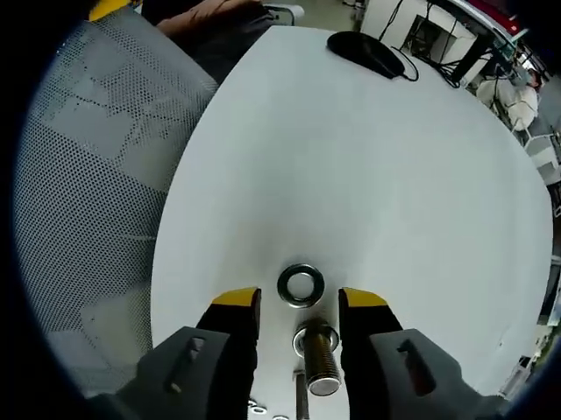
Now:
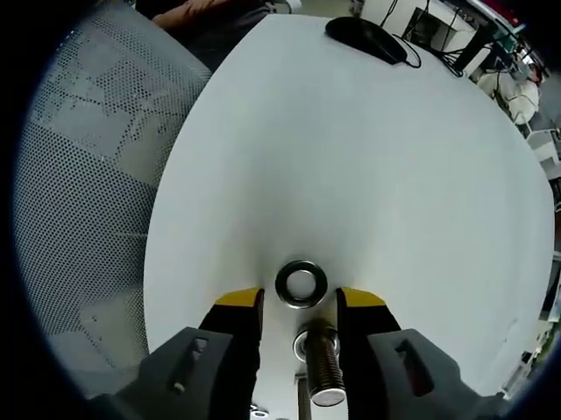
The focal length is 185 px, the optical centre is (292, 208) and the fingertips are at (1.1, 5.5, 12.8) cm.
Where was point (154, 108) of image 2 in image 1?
[156, 114]
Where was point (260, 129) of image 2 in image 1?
[265, 140]
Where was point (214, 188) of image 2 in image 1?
[220, 195]
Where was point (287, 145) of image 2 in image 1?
[289, 155]
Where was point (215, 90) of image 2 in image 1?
[219, 99]
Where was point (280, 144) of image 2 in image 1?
[283, 154]
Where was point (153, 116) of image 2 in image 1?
[155, 121]
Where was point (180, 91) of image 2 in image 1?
[182, 97]
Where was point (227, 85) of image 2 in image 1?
[234, 94]
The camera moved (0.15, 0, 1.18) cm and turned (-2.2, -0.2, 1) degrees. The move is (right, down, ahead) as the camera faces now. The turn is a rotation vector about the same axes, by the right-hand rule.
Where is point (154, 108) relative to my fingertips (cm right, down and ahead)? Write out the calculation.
Match in image 1: (156, 114)
Lens distortion: too large to triangulate
Estimated depth ≈ 13.3 cm
Right of the camera ≈ -14.5 cm
Down from the camera ≈ -10.5 cm
Offset = (right, down, depth) − fingertips = (-14.5, -10.5, 13.3) − (1.1, 5.5, 12.8) = (-15.6, -16.0, 0.5) cm
Is that point where the fingertips would close? no
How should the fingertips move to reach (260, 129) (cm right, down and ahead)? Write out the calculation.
Match in image 1: (265, 140)
Lens distortion: small
Without the rotation = (265, 140) rotated by (2.2, 0.2, -1) degrees = (264, 132)
Shift in x = 264 − 260 = 4 px, too small to triangulate
Estimated depth ≈ 14.4 cm
Right of the camera ≈ -2.6 cm
Down from the camera ≈ -6.6 cm
Offset = (right, down, depth) − fingertips = (-2.6, -6.6, 14.4) − (1.1, 5.5, 12.8) = (-3.7, -12.1, 1.6) cm
Is that point where the fingertips would close? no
